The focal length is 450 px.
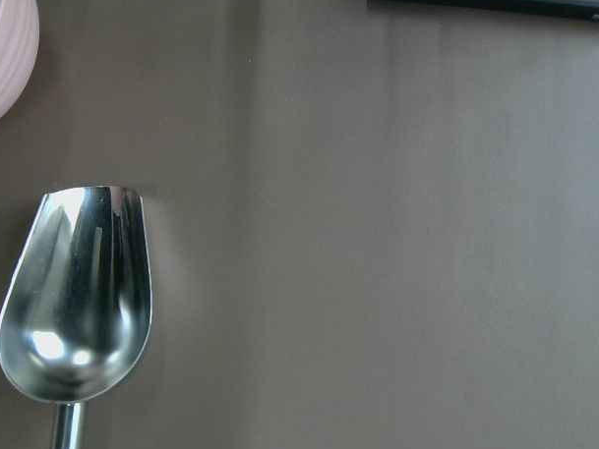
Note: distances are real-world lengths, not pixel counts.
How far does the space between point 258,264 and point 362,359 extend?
0.326 feet

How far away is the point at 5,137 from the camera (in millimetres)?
340

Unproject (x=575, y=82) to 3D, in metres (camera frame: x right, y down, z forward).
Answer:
(0.208, -0.107, 0.340)

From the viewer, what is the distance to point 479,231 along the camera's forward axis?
0.33 m

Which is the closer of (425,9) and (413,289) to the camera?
(413,289)

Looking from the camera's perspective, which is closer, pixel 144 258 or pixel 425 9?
pixel 144 258

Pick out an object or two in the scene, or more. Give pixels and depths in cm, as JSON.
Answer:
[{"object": "scoop", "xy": [75, 297], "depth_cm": 30.4}]

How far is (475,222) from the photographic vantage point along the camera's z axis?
0.33 metres

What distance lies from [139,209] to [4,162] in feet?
0.38

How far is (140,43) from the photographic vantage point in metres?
0.35

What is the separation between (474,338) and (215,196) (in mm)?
211

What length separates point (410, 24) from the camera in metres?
0.35

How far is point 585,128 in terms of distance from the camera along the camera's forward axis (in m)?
0.34

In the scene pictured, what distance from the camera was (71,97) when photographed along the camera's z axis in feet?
1.12

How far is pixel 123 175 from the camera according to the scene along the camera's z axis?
1.102ft

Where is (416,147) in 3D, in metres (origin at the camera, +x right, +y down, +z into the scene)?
(0.086, -0.057, 0.335)

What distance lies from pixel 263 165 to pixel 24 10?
17.6 centimetres
